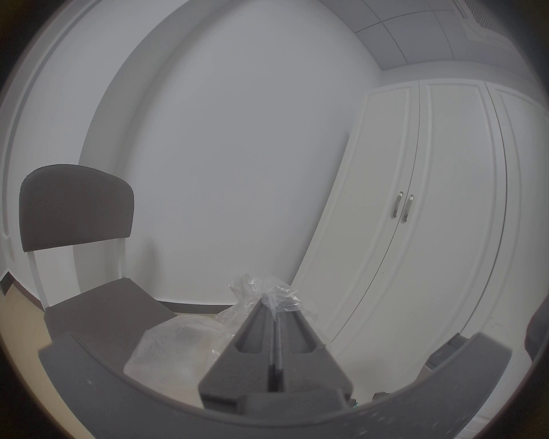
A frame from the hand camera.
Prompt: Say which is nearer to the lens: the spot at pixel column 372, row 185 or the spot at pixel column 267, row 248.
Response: the spot at pixel column 372, row 185

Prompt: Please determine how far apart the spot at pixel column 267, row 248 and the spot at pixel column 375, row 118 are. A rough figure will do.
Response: about 1014 mm

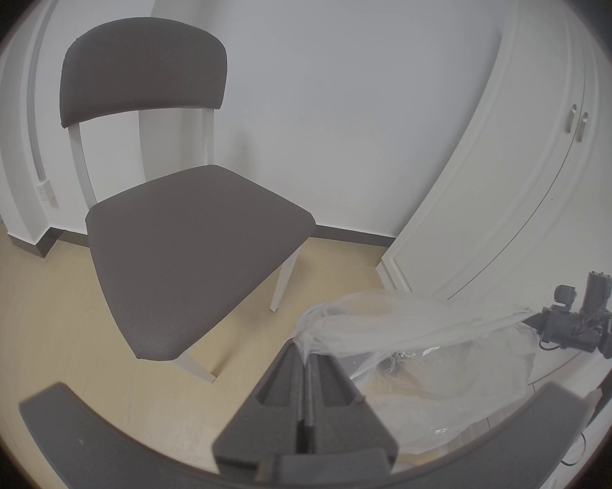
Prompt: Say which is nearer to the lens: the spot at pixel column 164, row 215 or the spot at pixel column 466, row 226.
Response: the spot at pixel column 164, row 215

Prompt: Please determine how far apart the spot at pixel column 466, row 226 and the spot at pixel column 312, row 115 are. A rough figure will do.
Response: about 711 mm

